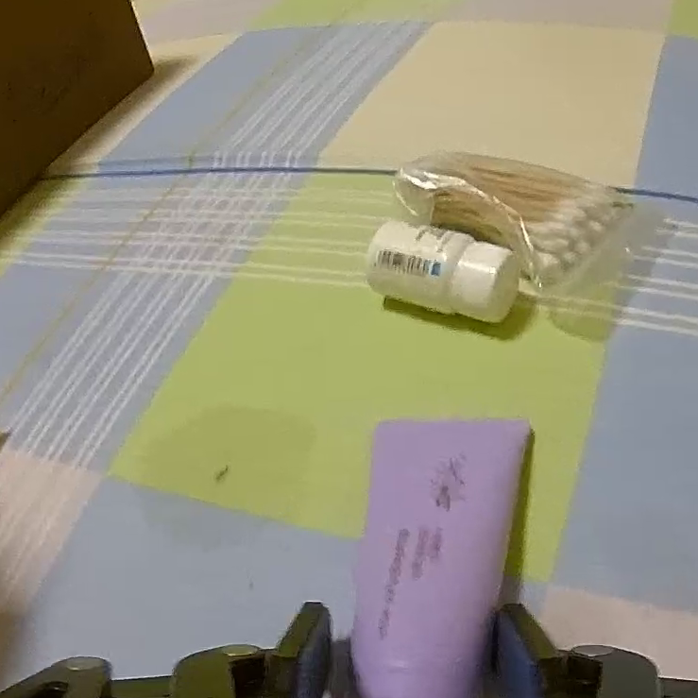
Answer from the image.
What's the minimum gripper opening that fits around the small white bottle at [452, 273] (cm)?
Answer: approx. 2.7 cm
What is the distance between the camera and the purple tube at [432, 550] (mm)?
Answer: approx. 148 mm
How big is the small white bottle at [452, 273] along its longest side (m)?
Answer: approx. 0.051 m
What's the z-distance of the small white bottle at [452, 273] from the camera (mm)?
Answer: approx. 223 mm
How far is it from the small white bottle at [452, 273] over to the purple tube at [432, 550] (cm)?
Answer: approx. 10.8 cm
